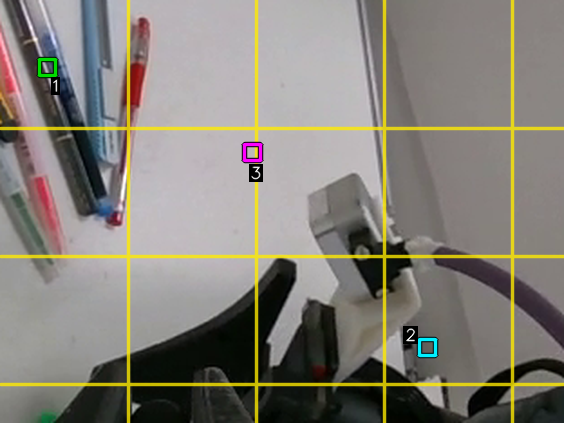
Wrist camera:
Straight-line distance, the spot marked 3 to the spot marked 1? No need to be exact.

About 212 millimetres

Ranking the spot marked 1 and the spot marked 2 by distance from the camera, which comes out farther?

The spot marked 2

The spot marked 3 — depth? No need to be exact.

About 589 millimetres

